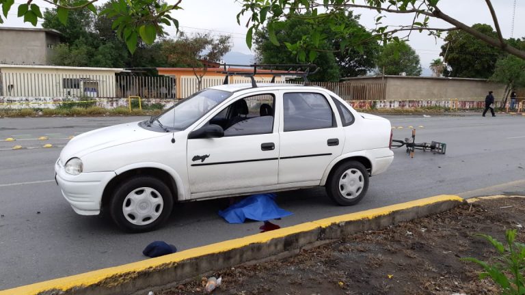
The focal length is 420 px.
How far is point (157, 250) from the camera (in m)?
4.117
